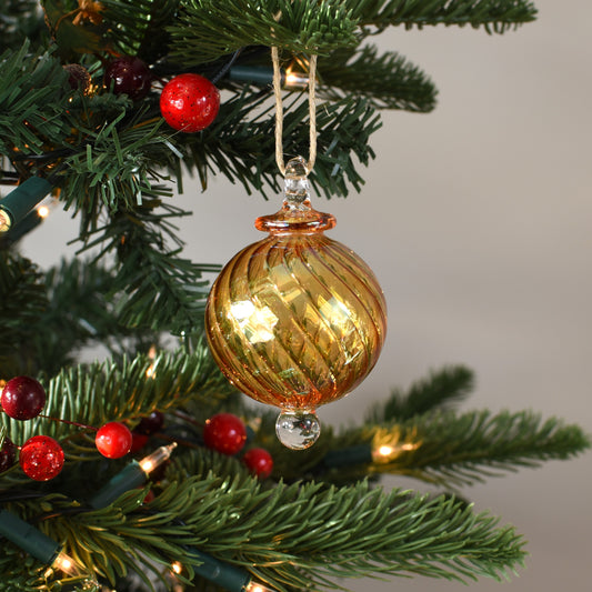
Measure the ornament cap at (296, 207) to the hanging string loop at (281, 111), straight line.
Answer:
3.6cm.
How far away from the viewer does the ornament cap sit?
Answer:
44.3cm.
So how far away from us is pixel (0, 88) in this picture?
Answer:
39.8cm.
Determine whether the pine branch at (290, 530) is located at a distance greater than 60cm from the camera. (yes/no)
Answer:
No.
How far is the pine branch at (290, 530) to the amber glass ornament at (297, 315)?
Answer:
9.5cm.
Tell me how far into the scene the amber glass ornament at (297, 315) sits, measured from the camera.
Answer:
41.6cm.
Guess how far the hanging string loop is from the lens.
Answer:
43.4cm.
